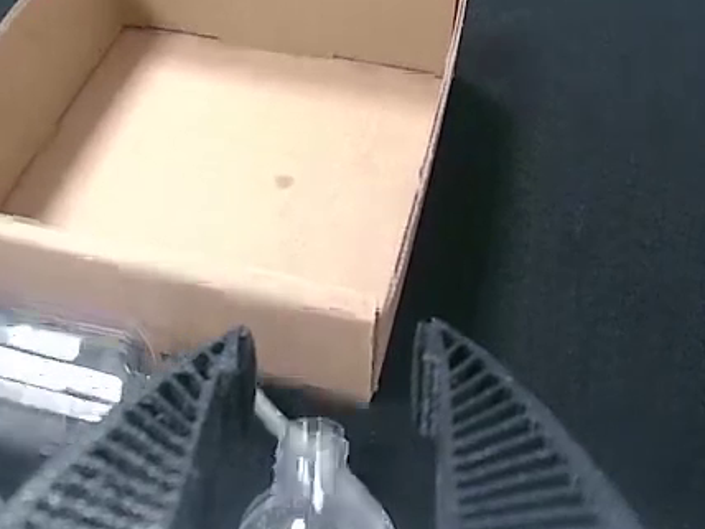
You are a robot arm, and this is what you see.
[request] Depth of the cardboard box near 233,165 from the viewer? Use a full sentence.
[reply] The estimated depth of the cardboard box near 233,165 from the camera is 10.4 in.
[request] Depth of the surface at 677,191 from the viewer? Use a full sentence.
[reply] The estimated depth of the surface at 677,191 from the camera is 10.0 in.
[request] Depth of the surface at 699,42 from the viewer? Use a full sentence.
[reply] The estimated depth of the surface at 699,42 from the camera is 11.4 in.
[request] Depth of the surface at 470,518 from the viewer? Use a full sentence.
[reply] The estimated depth of the surface at 470,518 from the camera is 3.5 in.
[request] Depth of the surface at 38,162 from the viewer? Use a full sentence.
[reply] The estimated depth of the surface at 38,162 from the camera is 10.4 in.
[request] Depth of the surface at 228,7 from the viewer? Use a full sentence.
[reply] The estimated depth of the surface at 228,7 from the camera is 11.0 in.
